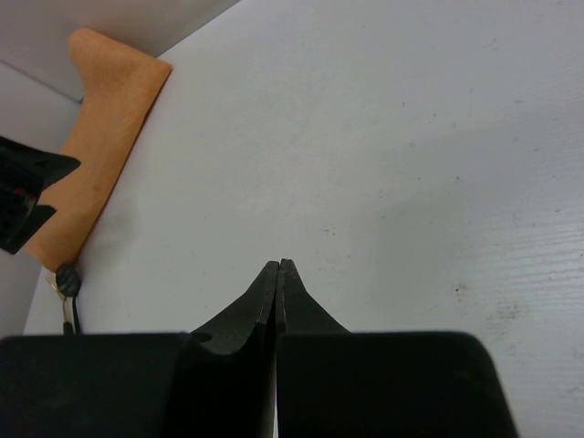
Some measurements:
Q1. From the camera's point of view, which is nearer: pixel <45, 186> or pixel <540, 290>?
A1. pixel <540, 290>

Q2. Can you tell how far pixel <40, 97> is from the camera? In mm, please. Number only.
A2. 771

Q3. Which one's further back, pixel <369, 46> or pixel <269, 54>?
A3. pixel <269, 54>

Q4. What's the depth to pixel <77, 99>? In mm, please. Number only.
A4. 818

